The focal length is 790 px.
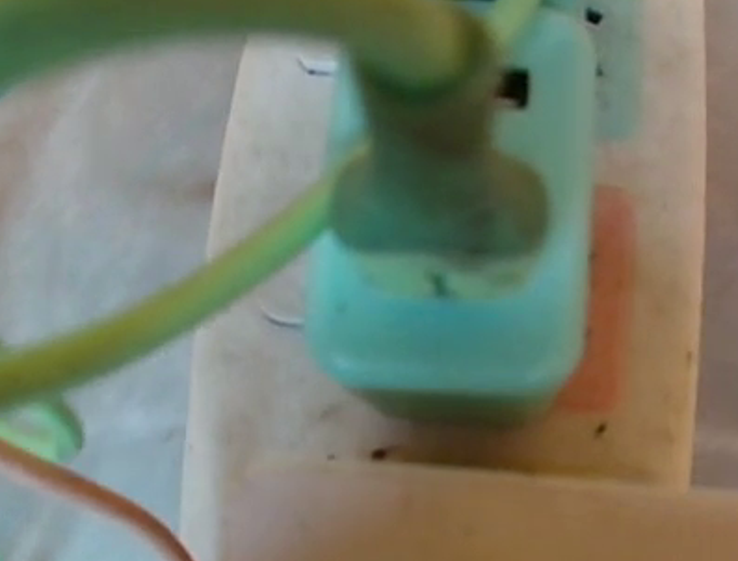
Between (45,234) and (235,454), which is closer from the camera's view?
(235,454)

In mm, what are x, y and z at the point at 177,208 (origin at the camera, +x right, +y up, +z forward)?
(-41, 16, 164)

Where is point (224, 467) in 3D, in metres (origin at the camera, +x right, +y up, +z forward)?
(-0.022, -0.027, 0.115)

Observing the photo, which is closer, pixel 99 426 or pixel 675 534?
pixel 675 534

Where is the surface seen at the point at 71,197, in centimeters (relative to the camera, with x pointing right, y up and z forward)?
(-7.0, 2.2, 17.2)

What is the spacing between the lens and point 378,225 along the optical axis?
0.207 feet

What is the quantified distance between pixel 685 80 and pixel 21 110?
6.10 inches

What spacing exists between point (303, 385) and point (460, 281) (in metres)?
0.05

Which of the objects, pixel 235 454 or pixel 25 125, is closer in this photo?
pixel 235 454

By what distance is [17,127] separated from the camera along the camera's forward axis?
7.12 inches

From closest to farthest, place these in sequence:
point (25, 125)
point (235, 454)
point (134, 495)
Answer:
point (235, 454) → point (134, 495) → point (25, 125)

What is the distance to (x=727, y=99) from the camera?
144 mm

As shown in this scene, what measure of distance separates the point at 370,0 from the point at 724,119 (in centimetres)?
12.1

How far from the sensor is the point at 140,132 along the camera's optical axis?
171 mm

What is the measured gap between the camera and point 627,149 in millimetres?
108

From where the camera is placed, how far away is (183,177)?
0.17 meters

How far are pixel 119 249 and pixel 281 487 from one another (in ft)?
0.38

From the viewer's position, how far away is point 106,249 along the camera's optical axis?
0.17 meters

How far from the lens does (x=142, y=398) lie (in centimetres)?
15.7

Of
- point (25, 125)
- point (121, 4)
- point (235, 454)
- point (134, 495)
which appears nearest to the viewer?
point (121, 4)

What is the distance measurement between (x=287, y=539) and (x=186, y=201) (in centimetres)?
11.3

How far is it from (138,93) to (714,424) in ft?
0.47

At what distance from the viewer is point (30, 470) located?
16.1 centimetres
